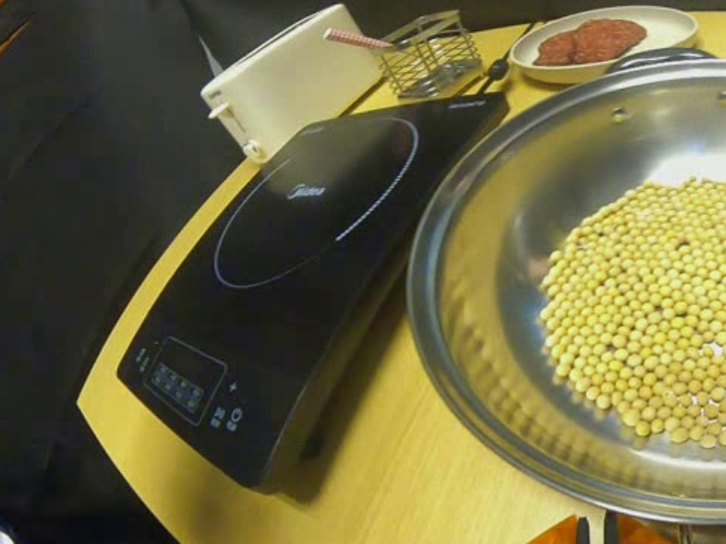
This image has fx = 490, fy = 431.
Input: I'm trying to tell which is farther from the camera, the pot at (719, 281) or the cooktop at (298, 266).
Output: cooktop
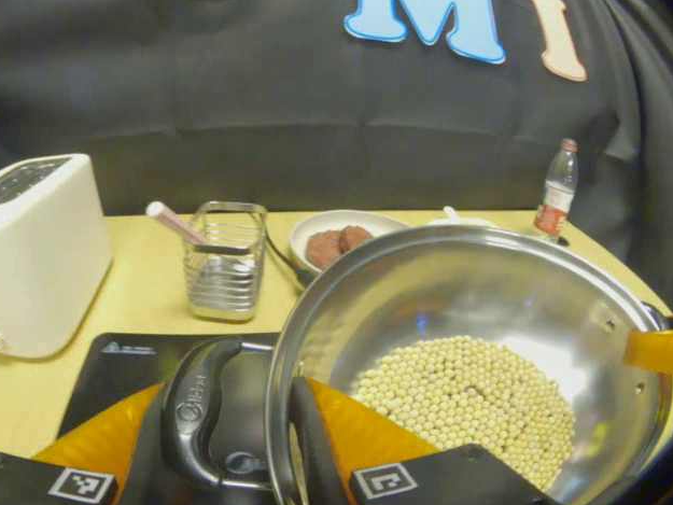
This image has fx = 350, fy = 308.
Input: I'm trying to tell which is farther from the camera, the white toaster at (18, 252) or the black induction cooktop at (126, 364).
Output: black induction cooktop
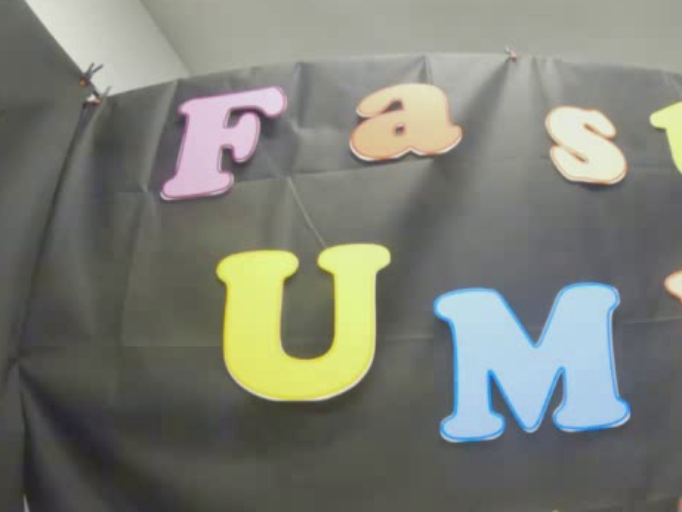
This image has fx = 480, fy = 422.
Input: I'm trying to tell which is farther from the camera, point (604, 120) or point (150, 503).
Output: point (604, 120)
